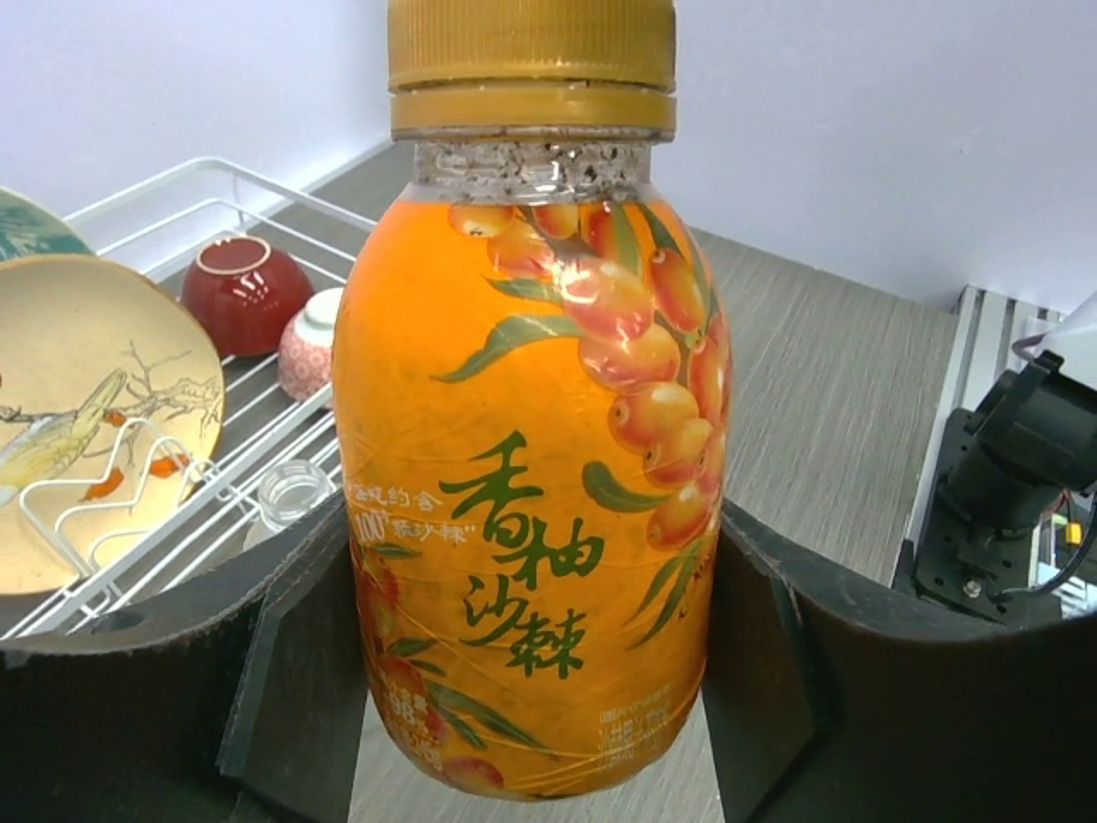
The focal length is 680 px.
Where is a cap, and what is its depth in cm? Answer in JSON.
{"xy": [473, 64], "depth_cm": 7.8}
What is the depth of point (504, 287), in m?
0.080
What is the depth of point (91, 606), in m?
0.407
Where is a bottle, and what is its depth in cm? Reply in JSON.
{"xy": [532, 360], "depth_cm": 7.9}
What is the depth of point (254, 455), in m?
0.379
